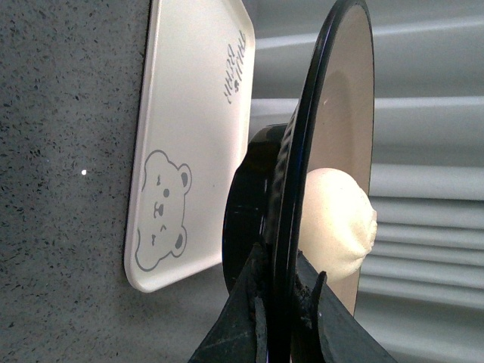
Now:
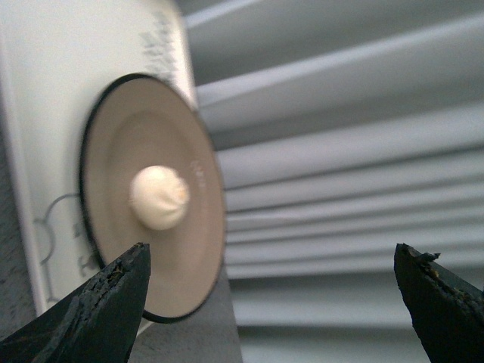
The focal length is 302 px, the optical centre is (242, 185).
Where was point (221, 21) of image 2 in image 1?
[287, 50]
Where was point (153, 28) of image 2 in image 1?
[237, 42]
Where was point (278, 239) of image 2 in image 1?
hidden
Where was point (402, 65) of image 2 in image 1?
[433, 122]
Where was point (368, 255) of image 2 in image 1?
[370, 276]
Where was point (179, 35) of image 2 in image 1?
[250, 53]
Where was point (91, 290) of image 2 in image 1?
on the gripper
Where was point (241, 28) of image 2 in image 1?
[303, 60]
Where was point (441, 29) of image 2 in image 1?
[470, 101]
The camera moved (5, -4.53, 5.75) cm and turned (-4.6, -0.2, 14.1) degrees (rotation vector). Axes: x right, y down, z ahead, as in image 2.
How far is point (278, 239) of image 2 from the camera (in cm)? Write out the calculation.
Match in image 1: hidden, so can't triangulate
Depth by eye ≈ 46.7 cm
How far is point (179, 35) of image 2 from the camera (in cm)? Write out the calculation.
Match in image 1: (250, 53)
Lens distortion: small
Corrected for the turn = (250, 53) rotated by (4.6, 0.2, -14.1) degrees = (215, 25)
Parallax in x = 215 - 179 = 36 px
Pixels from centre = 215 - 242 = -27 px
Depth = (focal length * move right - pixels from centre * move ahead) / parallax = (302 * 5 - (-27) * 5.75) / 36 = (1510 - (-155.25)) / 36 = 1665.25 / 36 = 46.3 cm
